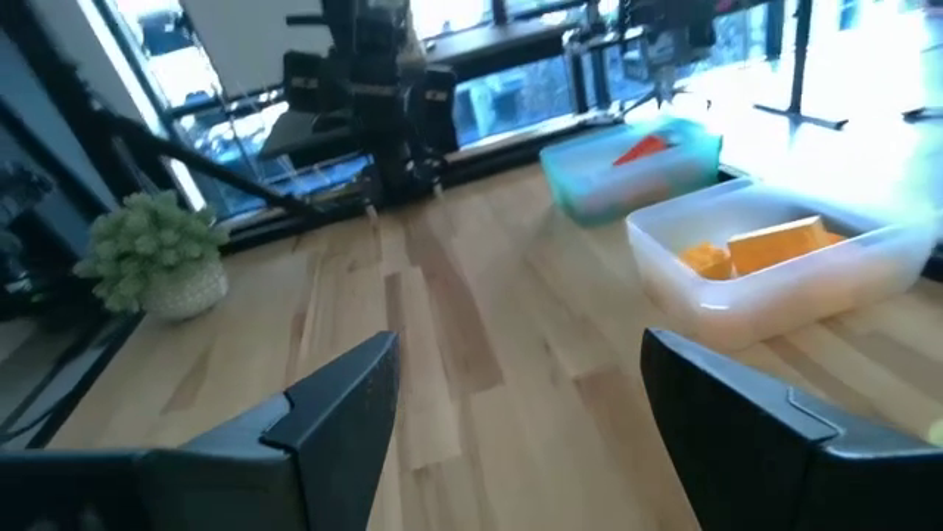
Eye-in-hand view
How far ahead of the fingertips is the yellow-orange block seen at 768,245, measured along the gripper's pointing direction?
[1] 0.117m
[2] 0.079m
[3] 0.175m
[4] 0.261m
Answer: [4] 0.261m
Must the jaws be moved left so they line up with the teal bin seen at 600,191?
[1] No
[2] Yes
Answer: [1] No
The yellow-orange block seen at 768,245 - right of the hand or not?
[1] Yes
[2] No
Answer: [1] Yes
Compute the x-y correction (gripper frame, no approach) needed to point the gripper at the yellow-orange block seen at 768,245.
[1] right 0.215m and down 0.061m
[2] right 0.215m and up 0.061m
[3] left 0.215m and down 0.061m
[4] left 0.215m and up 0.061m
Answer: [1] right 0.215m and down 0.061m
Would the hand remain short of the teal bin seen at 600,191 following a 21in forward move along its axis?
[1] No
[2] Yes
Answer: [1] No
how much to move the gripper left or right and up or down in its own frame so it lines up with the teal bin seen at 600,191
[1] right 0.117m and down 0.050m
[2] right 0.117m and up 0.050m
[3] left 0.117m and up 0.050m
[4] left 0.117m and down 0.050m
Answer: [1] right 0.117m and down 0.050m
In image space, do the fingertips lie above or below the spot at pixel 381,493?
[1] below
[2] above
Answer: [2] above
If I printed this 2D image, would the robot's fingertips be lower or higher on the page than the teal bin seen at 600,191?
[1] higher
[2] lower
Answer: [2] lower
